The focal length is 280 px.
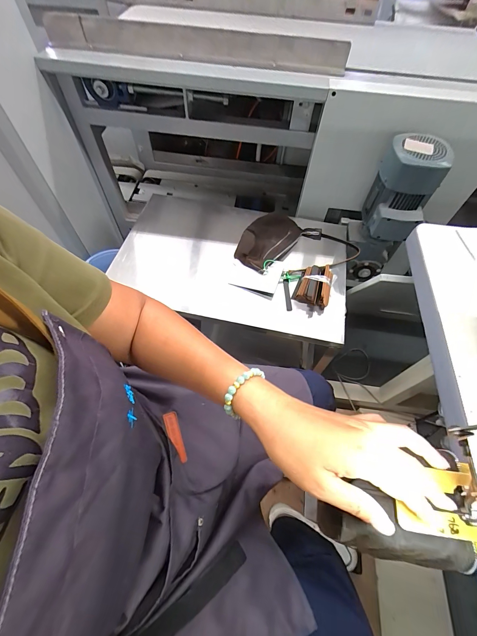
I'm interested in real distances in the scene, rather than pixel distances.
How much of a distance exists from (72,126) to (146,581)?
1164 mm

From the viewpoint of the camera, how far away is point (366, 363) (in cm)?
125.6

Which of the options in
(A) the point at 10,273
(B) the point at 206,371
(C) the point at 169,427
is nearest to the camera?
(A) the point at 10,273

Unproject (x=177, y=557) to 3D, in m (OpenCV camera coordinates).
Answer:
(-0.068, 0.266, 0.316)

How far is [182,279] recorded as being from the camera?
933mm

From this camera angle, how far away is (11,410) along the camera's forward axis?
175 mm

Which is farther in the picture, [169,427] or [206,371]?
[169,427]

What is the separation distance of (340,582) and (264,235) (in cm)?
79.9

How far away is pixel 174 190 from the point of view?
140.7cm

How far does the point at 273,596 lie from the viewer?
1.281ft

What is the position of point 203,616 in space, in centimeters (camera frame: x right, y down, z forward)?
(-4.2, 36.6, 34.8)

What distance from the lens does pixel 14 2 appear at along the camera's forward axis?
27.11 inches

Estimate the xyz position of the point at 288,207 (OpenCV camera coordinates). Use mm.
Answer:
(237, -518, 1335)

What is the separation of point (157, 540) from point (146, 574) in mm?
30

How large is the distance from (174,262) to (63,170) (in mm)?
519

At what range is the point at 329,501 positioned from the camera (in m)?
0.220

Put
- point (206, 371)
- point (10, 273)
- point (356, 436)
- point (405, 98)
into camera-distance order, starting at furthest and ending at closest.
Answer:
point (405, 98) → point (206, 371) → point (356, 436) → point (10, 273)

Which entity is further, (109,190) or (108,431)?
(109,190)

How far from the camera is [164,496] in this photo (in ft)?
1.092

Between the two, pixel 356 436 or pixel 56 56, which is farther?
pixel 56 56

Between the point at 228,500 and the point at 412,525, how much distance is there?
0.288 metres

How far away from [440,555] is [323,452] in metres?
0.137

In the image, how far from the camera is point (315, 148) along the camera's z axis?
900 mm
